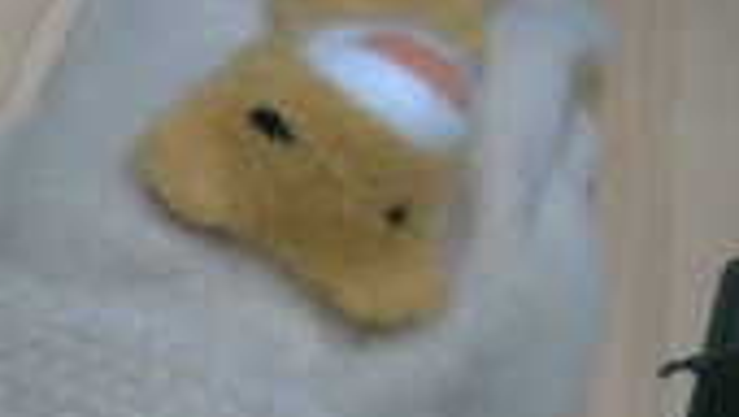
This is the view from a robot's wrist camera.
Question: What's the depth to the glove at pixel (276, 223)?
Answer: Somewhere near 11.3 cm.

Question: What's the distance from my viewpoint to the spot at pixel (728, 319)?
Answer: I'd estimate 9.0 cm.

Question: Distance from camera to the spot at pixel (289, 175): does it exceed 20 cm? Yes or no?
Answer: no

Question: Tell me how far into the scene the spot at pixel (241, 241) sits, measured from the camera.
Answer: About 11.2 cm.

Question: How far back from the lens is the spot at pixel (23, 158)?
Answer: About 11.8 cm from the camera.

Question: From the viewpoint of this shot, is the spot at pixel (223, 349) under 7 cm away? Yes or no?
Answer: no

